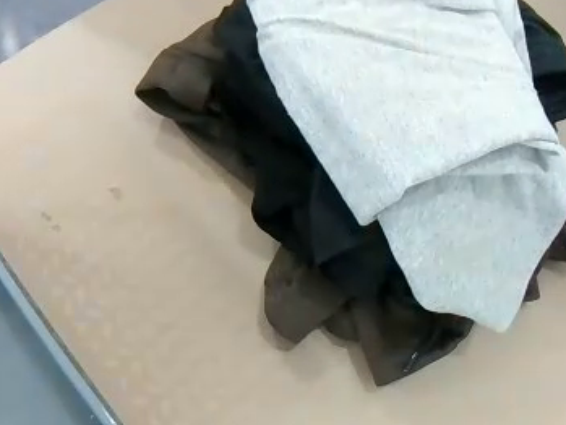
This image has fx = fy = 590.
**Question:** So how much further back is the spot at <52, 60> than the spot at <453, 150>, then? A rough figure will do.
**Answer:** Approx. 8 inches

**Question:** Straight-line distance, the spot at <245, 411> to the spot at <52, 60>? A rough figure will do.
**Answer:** Approx. 14 inches

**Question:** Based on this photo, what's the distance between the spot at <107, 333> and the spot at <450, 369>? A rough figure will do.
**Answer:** Approx. 10 inches

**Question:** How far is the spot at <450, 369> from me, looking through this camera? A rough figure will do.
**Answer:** Approx. 16 inches

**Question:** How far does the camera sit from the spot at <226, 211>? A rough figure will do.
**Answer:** Approx. 18 inches

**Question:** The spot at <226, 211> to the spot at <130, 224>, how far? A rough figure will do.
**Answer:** Approx. 3 inches

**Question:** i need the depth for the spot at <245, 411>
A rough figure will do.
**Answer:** Approx. 15 inches

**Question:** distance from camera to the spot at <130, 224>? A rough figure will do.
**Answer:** Approx. 17 inches

